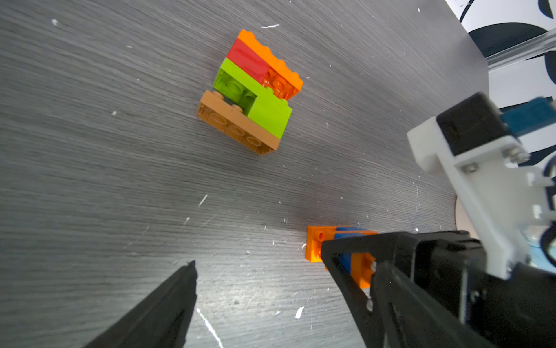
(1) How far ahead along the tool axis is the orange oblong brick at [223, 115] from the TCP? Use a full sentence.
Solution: Moving straight along its axis, the tool tip reaches the level of the orange oblong brick at [223, 115] after 3.0 in.
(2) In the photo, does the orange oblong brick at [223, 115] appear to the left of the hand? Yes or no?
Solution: yes
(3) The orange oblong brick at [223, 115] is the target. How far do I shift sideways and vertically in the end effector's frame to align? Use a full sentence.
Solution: To center the orange oblong brick at [223, 115] on the tool axis, the gripper moves 1.6 in to the left and 2.3 in up.
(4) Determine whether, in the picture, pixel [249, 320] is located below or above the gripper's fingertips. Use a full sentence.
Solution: In the picture, pixel [249, 320] is below the gripper's fingertips.
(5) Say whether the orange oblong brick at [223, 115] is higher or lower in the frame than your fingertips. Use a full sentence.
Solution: The orange oblong brick at [223, 115] is higher in the frame.
